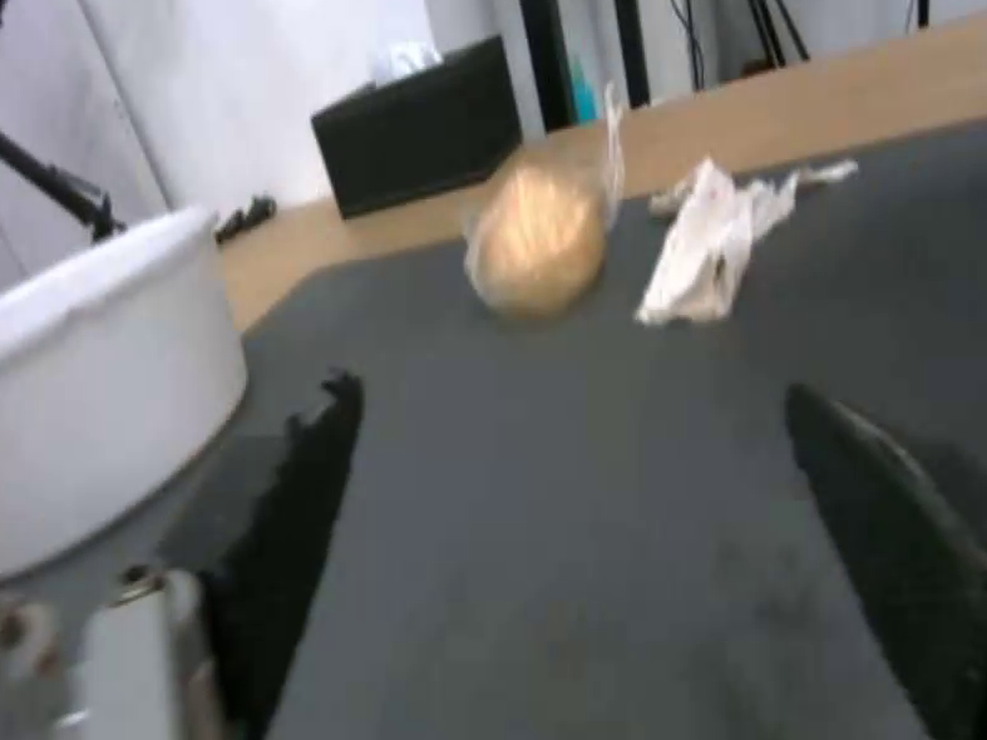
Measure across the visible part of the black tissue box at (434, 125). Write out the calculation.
True size ≈ 23.0 cm
Endpoints: (324, 162), (514, 99)
Size in the image = √((514 - 324)² + (162 - 99)²) = 200 px
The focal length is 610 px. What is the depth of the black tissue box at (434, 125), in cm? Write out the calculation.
Distance = focal length · true size / size in the image = 610 · 23.0 / 200 = 70.2 cm
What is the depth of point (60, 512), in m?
0.331
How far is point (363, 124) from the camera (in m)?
0.686
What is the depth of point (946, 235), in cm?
30.5
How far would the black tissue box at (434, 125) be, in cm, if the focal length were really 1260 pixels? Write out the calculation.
Distance = focal length · true size / size in the image = 1260 · 23.0 / 200 = 144.9 cm
